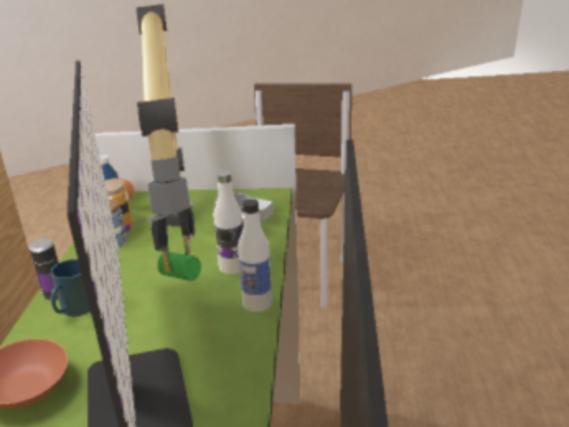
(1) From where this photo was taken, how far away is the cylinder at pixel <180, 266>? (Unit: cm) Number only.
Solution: 107.2
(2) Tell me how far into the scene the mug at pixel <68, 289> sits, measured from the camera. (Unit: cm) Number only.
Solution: 116.0
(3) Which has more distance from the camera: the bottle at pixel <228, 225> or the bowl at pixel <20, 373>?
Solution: bottle
